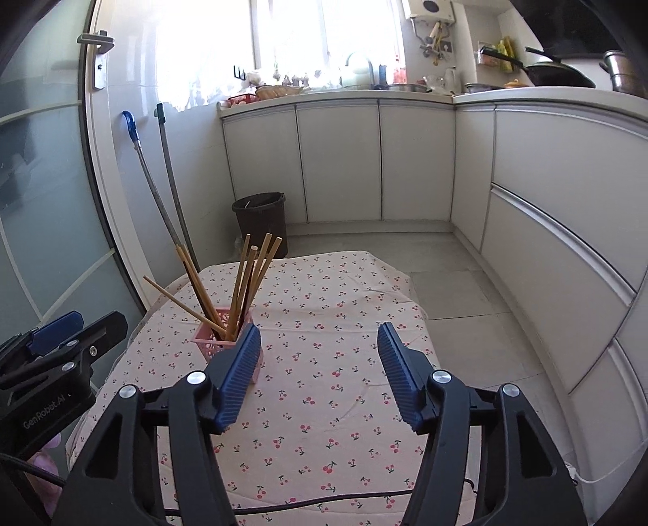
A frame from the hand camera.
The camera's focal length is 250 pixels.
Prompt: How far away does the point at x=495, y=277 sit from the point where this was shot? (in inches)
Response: 33.5 inches

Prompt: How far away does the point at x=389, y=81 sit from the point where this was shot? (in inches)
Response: 52.1 inches

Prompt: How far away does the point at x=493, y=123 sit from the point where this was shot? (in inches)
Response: 25.5 inches

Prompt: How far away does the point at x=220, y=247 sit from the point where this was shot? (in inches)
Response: 45.3 inches

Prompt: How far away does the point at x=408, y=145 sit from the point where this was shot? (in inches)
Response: 42.5 inches

